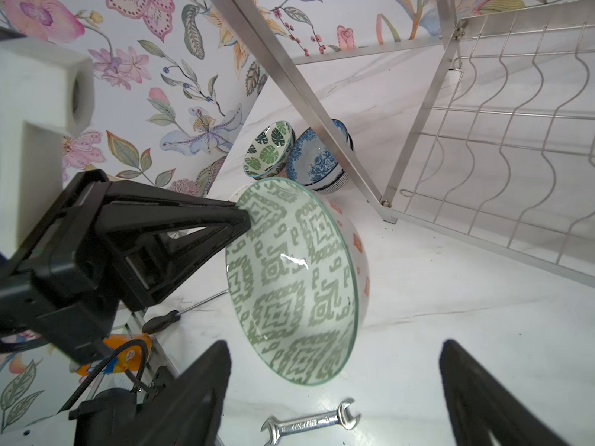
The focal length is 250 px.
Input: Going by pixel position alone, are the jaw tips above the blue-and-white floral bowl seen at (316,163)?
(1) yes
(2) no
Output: (2) no
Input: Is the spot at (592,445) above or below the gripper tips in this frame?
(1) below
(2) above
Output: (1) below
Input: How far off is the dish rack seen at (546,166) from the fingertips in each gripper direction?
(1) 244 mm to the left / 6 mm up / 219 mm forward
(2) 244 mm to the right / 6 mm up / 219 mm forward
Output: (2) 244 mm to the right / 6 mm up / 219 mm forward
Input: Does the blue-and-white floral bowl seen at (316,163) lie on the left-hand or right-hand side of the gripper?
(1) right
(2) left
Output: (2) left
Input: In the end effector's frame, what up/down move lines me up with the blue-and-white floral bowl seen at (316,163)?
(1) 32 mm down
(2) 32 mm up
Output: (1) 32 mm down
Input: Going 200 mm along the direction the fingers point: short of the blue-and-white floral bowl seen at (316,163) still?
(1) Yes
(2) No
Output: (1) Yes
